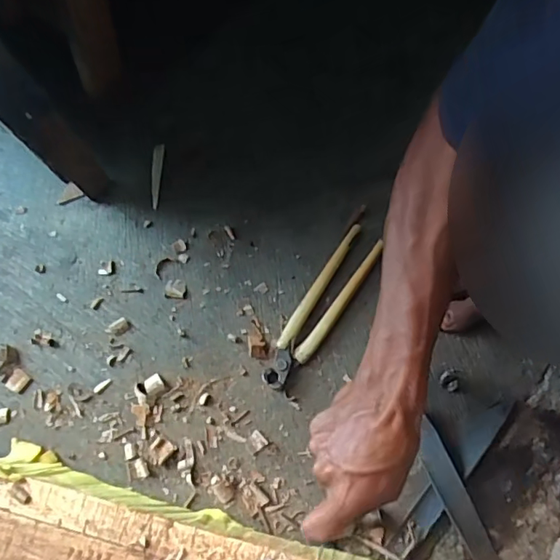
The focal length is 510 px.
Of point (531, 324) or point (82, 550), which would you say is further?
point (531, 324)

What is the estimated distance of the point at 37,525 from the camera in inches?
19.62

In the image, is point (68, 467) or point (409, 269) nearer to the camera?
point (409, 269)

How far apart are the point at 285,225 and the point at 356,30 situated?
12.60 inches

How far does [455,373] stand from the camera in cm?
59.4

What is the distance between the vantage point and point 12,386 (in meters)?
0.615

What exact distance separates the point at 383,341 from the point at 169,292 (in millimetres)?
320

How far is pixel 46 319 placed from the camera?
64.5cm

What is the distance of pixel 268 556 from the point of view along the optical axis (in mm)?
477

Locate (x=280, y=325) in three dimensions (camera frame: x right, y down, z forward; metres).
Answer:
(0.001, 0.054, 0.627)

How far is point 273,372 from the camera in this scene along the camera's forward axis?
0.601 m

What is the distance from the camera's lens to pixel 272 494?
0.570 metres

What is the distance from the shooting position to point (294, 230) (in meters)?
0.657

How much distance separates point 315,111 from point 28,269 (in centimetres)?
48.8

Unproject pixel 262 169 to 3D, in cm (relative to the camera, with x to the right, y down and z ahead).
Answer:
(-2.5, -16.8, 75.4)

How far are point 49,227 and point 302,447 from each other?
429mm

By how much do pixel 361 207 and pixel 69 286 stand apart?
15.21 inches

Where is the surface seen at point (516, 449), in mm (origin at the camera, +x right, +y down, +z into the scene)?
(262, 186, 569)

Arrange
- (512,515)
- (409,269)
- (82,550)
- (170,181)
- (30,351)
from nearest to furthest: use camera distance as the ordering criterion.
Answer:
(409,269)
(82,550)
(512,515)
(30,351)
(170,181)

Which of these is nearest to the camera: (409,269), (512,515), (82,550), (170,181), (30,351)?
(409,269)

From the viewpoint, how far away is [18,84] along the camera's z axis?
0.490m

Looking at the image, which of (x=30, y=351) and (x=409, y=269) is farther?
(x=30, y=351)

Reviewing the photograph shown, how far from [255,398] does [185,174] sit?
0.322m
